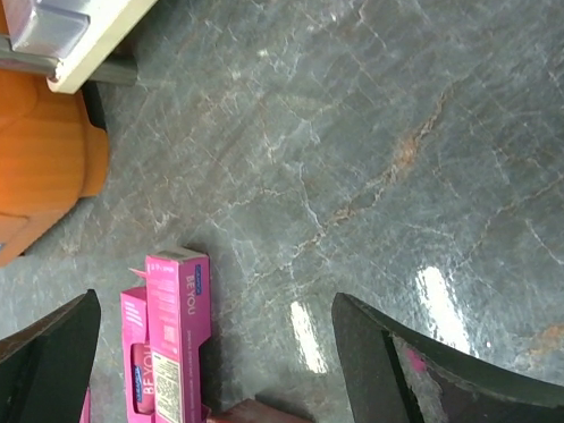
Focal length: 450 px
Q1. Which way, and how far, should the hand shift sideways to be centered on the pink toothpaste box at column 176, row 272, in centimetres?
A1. left 2.9

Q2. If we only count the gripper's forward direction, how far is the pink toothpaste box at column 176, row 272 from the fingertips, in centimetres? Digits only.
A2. 10.2

